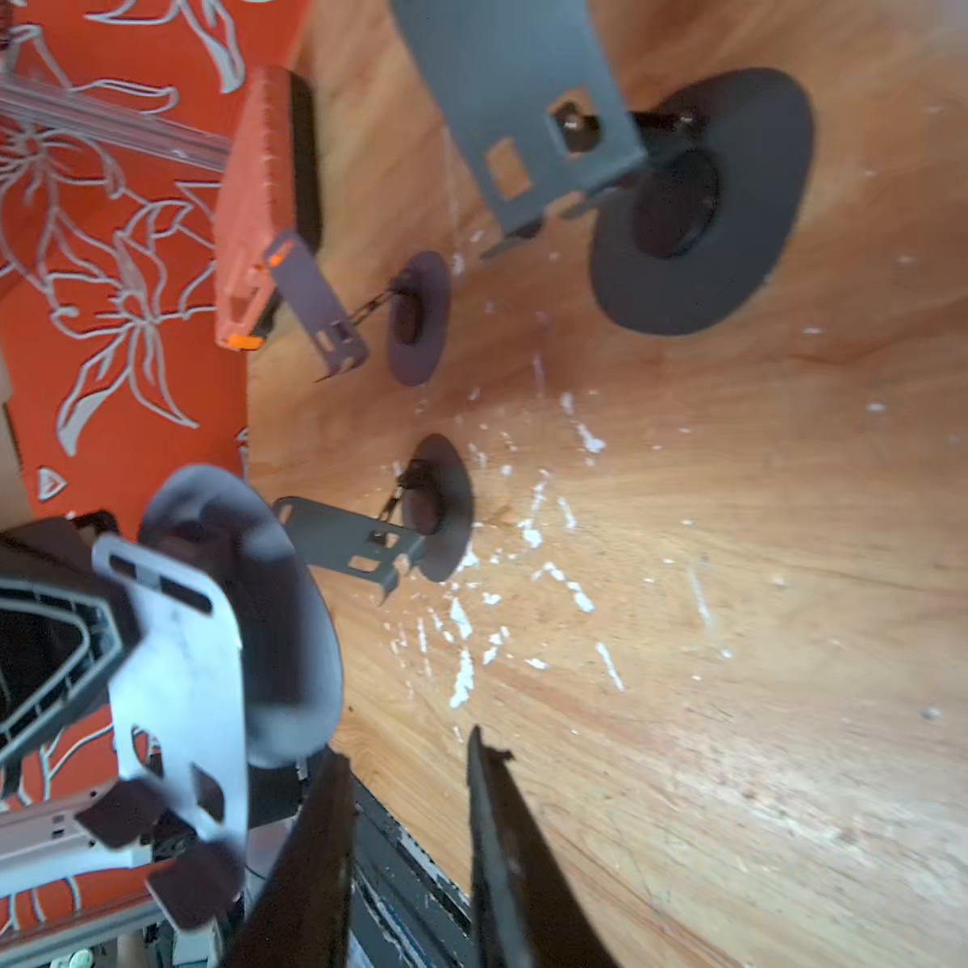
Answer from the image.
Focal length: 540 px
Q: How much more must the gripper move forward for its fingers to be level with the grey stand at (x=699, y=201)?
A: 5.8 inches
Q: Measure how far the grey stand at (x=699, y=201) sits above or below the gripper's centerline in the wrist view.
A: up: 3.2 inches
Q: Operator check: the grey stand at (x=699, y=201) left or right of TCP?
A: right
